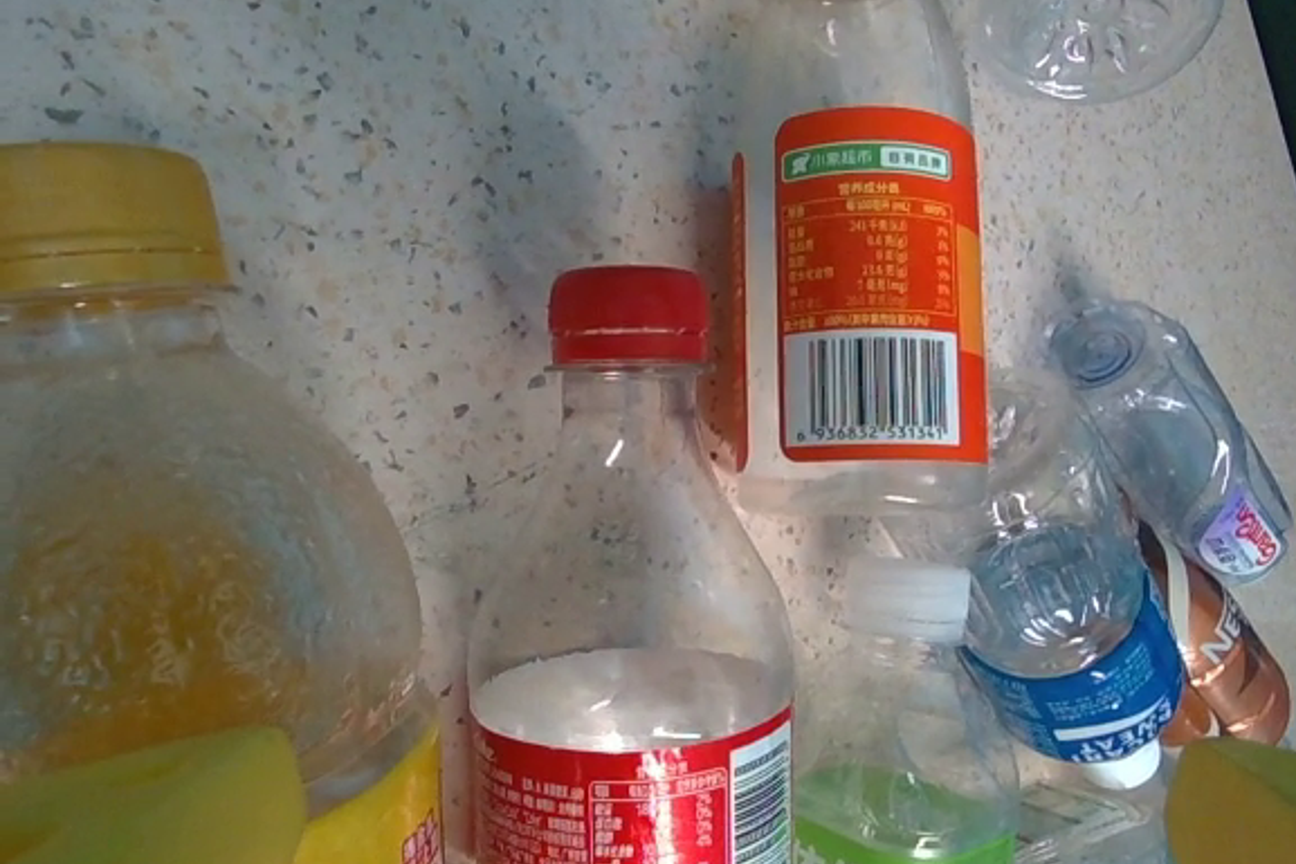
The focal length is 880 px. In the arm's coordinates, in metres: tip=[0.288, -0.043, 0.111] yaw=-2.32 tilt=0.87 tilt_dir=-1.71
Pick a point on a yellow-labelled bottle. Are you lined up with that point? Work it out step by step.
Yellow-labelled bottle: pixel (207, 575)
Where the gripper would land if lowered vertically: (365, 625)
Error right in the picture ≈ -0.040 m
Error up in the picture ≈ 0.021 m
Picture right, in the arm's axes = (cos(yaw), sin(yaw)) = (cos(-2.32), sin(-2.32)) = (-0.681, -0.732)
Picture up, in the arm's axes = (-sin(yaw), cos(yaw)) = (0.732, -0.681)
Move = error right × picture right + error up × picture up = -0.040 × (-0.681, -0.732) + 0.021 × (0.732, -0.681) = (0.043, 0.015) m
Target = tip + move = (0.288, -0.043) + (0.043, 0.015) = (0.331, -0.028) m
Length of the move = √(0.043² + 0.015²) = 0.046 m
Lined up (within 0.02 m)? 0.046 ≥ 0.02, so no
